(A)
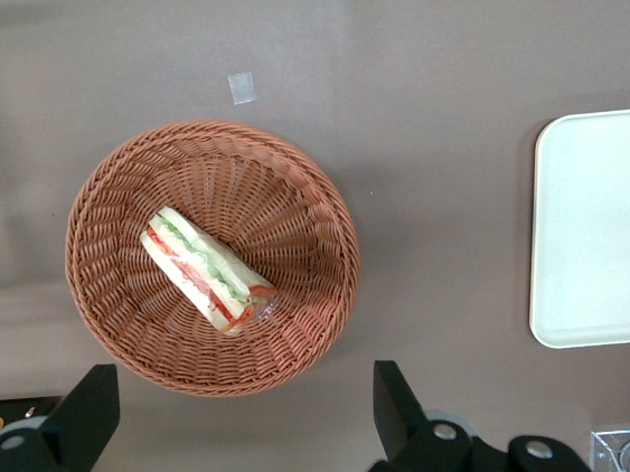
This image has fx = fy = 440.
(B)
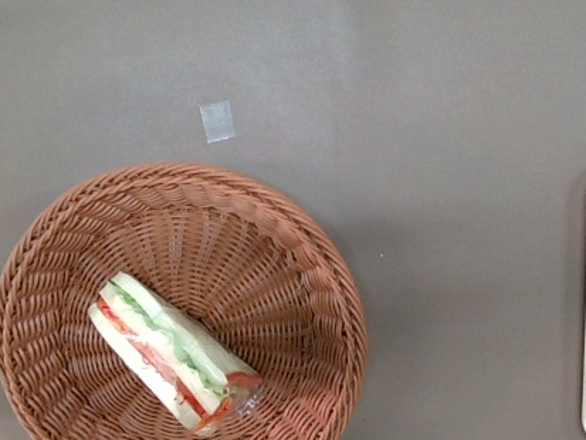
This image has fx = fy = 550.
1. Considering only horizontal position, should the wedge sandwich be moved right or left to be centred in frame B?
right
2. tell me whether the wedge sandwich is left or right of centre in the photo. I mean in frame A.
left
